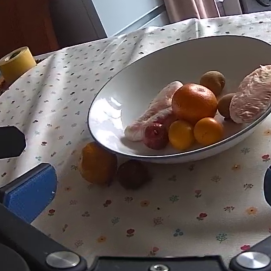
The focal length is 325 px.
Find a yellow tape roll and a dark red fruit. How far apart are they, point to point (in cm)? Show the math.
Yellow tape roll: pixel (16, 64), depth ~ 62.6 cm
Dark red fruit: pixel (133, 174), depth ~ 27.2 cm
Offset across the image ~ 29.9 cm
Depth offset = 62.6 - 27.2 = 35.4 cm
Straight-line distance = sqrt(offset across the image**2 + depth offset**2) = sqrt(29.9**2 + 35.4**2) = 46.3 cm
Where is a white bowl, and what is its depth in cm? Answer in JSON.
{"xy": [149, 80], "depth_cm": 39.6}
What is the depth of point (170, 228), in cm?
22.8
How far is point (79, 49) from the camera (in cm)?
67.3
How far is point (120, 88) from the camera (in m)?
0.382
